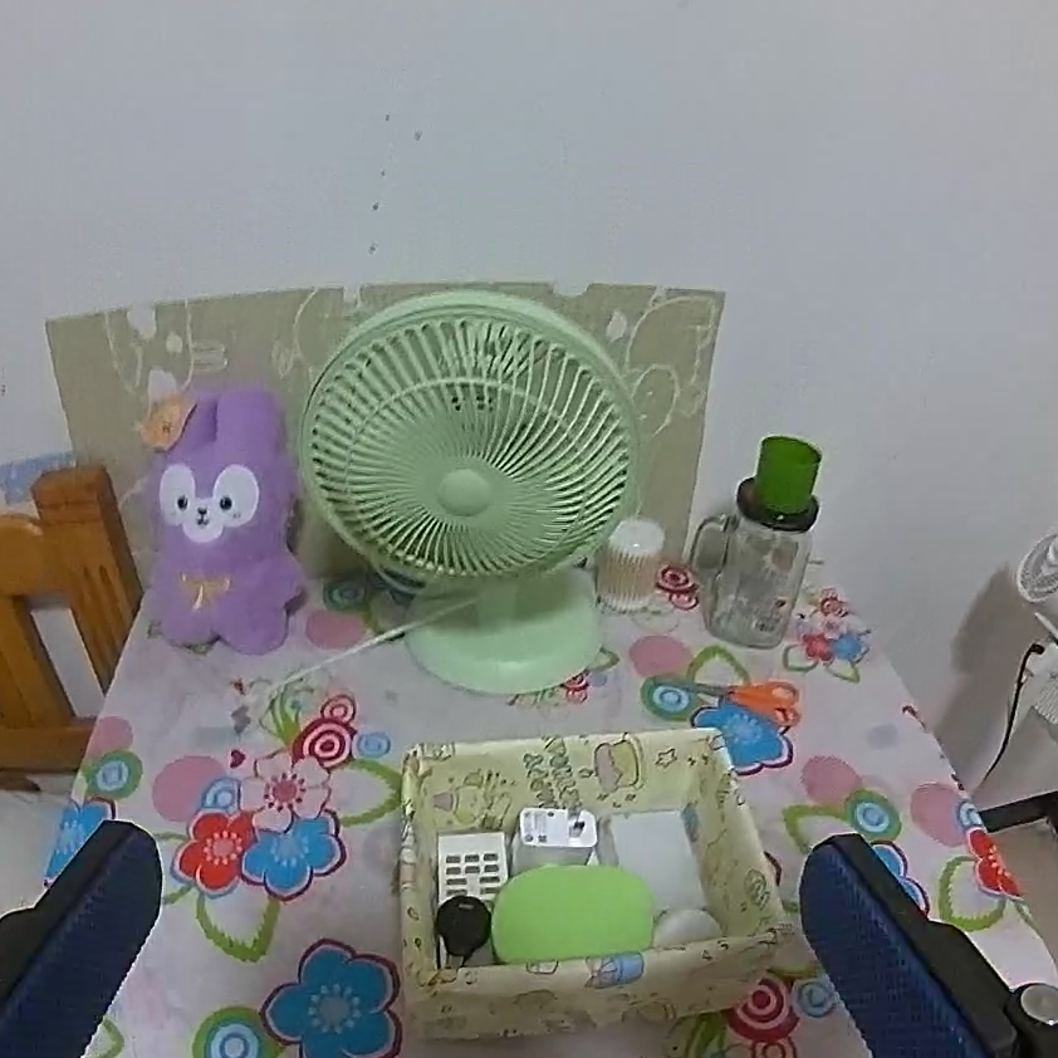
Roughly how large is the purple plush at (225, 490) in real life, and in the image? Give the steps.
True span: about 21.6 cm
Endpoints: (225, 391), (225, 641)
Apparent span = 641 - 391 = 250 px
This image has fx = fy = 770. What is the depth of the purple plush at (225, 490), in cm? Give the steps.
Depth = focal length * true span / apparent span = 770 * 21.6 / 250 = 66.5 cm
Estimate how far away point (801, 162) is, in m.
0.54
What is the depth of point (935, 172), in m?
0.54
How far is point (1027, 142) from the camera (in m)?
0.51
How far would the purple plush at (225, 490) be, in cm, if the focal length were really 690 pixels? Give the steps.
Depth = focal length * true span / apparent span = 690 * 21.6 / 250 = 59.6 cm
